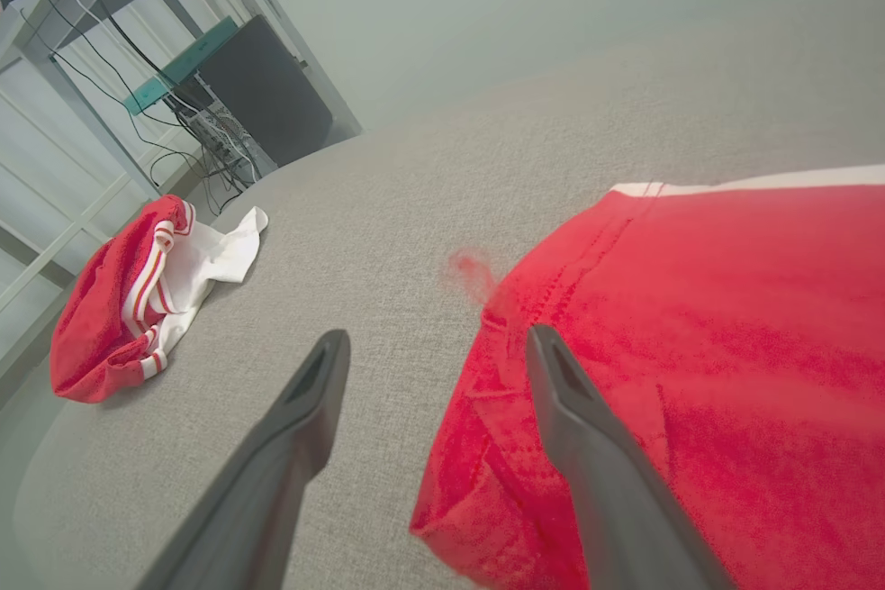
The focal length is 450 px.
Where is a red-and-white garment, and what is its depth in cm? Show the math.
Location: (147, 277)
Opposite edges: (57, 394), (204, 225)
Apparent size = √((204 - 57)² + (394 - 225)²) = 224 px
Actual size ≈ 16.9 cm
Distance = focal length · actual size / apparent size = 450 · 16.9 / 224 = 34.0 cm
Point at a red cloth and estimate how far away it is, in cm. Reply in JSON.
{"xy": [779, 318], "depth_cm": 10.4}
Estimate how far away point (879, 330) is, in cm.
9.4
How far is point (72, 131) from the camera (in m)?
2.080
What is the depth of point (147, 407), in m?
0.318
